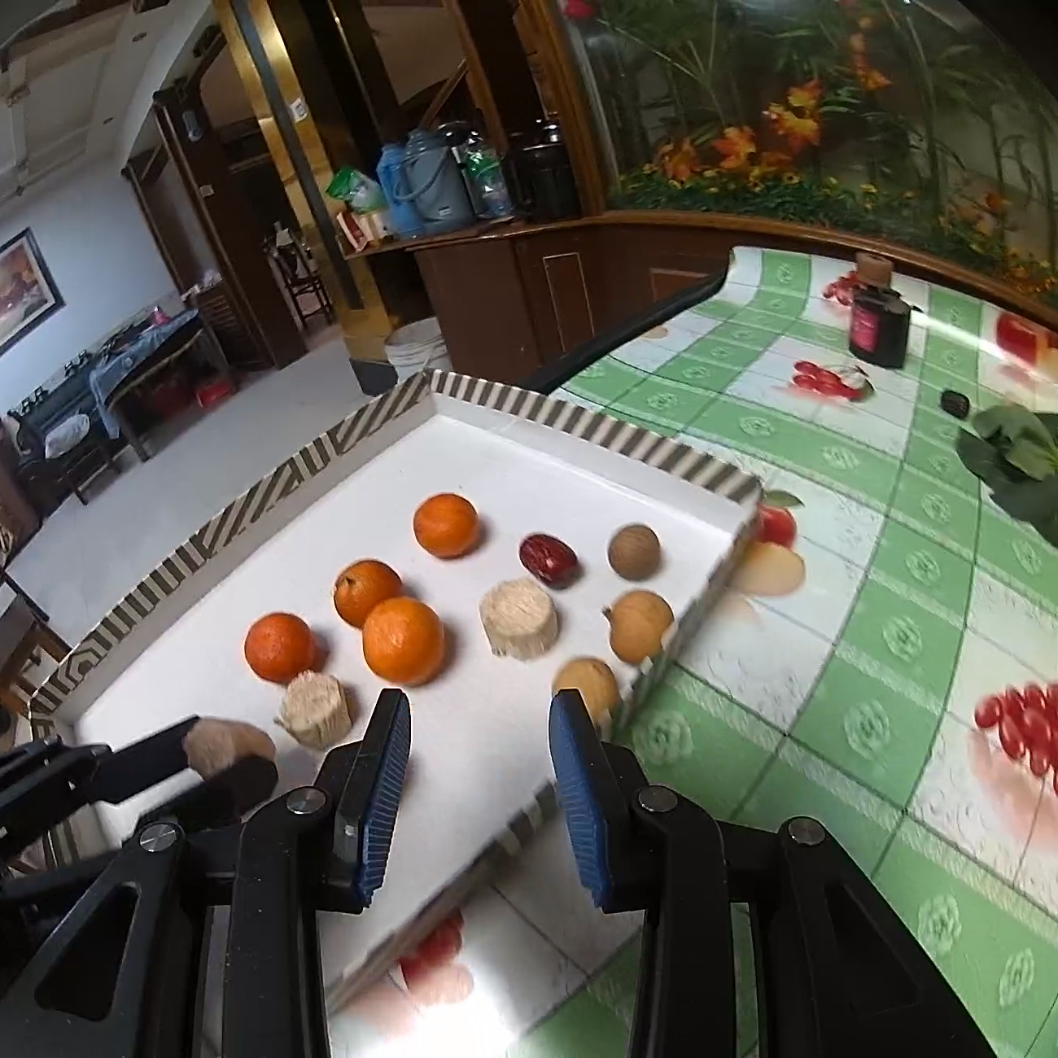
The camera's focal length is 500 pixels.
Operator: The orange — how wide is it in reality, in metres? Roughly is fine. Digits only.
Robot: 0.03
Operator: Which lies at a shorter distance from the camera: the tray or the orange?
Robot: orange
